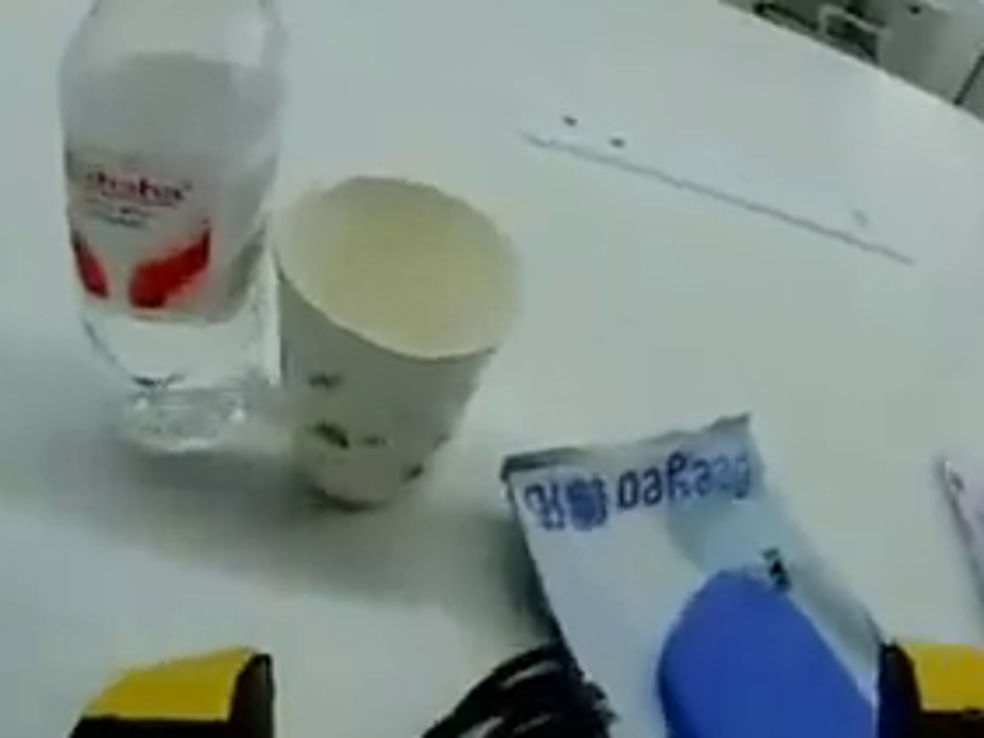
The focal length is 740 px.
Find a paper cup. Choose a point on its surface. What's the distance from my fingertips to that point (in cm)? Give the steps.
Where the fingertips would meet: pixel (561, 616), depth ≈ 12.4 cm
Paper cup: pixel (397, 281), depth ≈ 19.0 cm
Forward = object depth − fingertip depth = 19.0 − 12.4 = 6.6 cm
Right of the fingertips ≈ -4.4 cm
Down from the fingertips ≈ -6.3 cm
Total distance = √(forward² + right² + down²) = √(6.6² + (-4.4)² + (-6.3)²) = 10.1 cm
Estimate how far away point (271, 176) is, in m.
0.17
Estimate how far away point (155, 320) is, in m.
0.17
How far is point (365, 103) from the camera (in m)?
0.42
